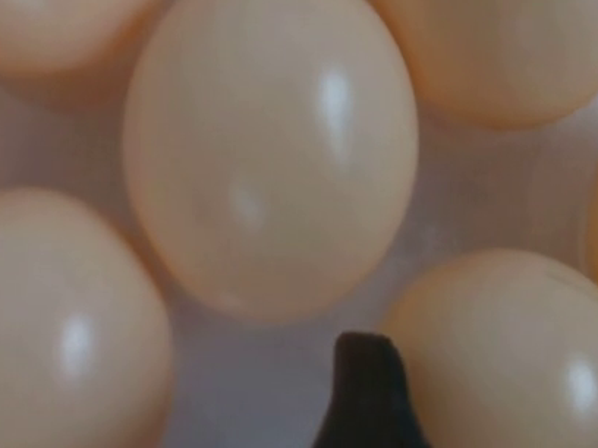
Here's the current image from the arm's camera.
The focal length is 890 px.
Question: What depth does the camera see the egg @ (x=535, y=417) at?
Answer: 11.3 cm.

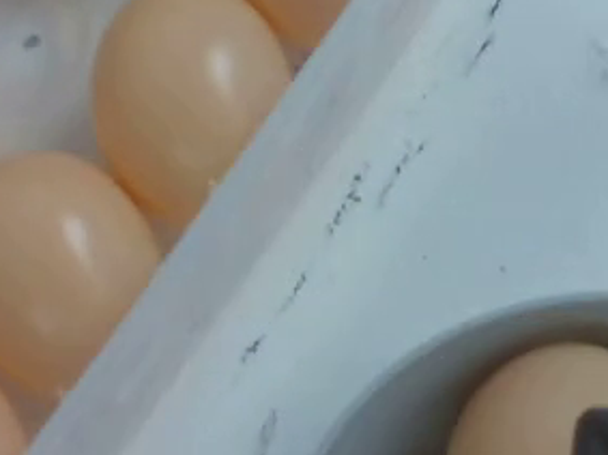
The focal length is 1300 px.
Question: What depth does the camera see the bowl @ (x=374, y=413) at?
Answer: 23.3 cm.

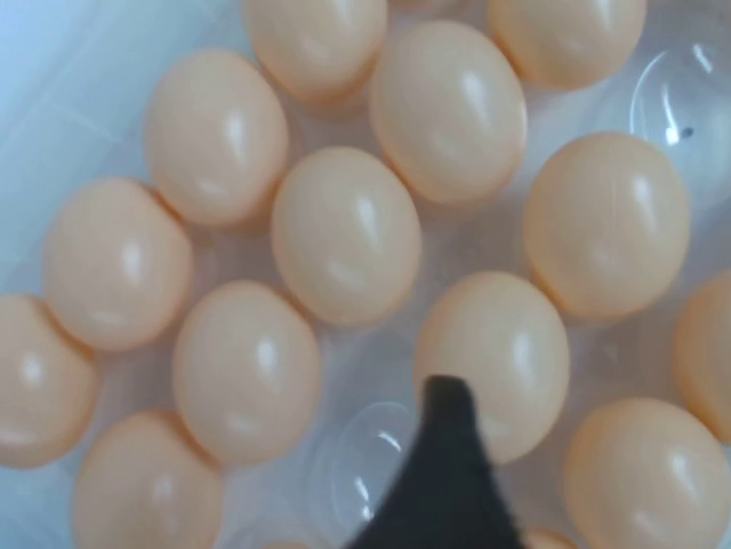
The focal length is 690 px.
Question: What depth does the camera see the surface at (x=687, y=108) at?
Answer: 21.0 cm.

